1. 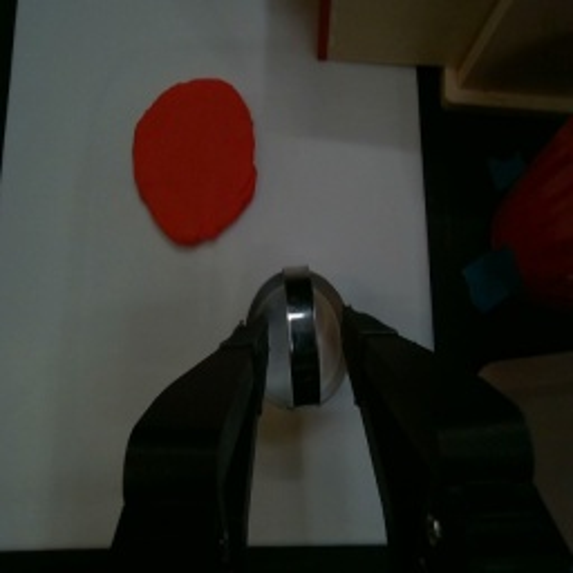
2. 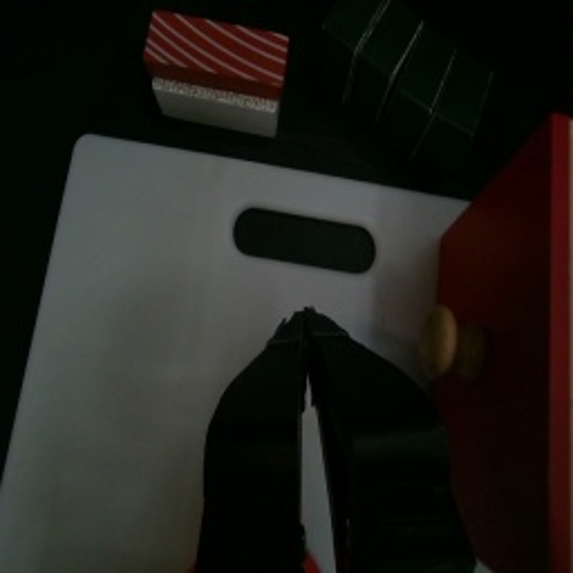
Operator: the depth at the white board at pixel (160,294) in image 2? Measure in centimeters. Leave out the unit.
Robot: 20.1
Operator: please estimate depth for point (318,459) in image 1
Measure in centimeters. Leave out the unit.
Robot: 19.8
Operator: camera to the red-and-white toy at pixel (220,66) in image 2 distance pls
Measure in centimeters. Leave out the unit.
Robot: 20.3
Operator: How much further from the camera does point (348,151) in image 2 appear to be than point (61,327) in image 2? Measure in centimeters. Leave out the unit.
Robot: 3.5
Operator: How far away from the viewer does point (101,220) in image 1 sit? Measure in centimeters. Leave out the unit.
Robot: 21.4
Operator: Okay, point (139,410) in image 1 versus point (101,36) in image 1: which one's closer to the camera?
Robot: point (139,410) in image 1
